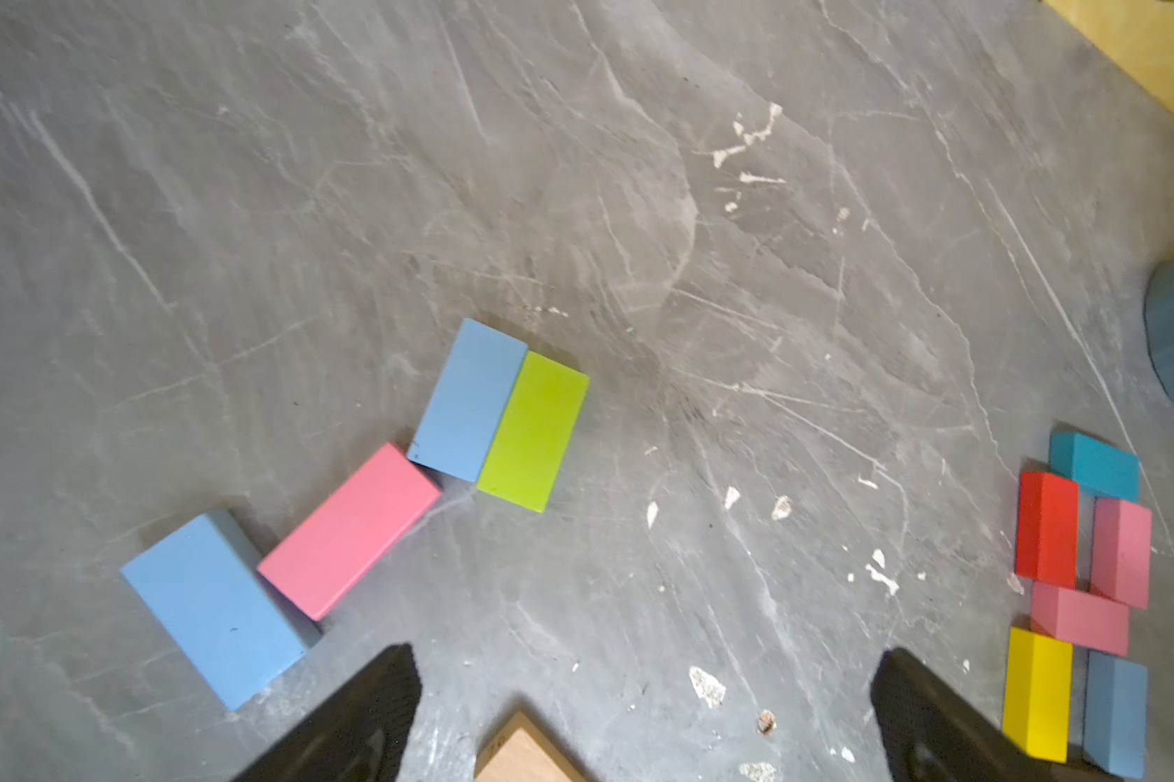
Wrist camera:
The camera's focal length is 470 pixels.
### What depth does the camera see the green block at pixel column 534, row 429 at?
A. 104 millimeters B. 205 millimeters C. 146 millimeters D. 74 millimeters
B

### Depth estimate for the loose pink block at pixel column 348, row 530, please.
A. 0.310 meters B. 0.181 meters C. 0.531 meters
B

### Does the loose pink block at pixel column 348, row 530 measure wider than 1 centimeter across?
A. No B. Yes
B

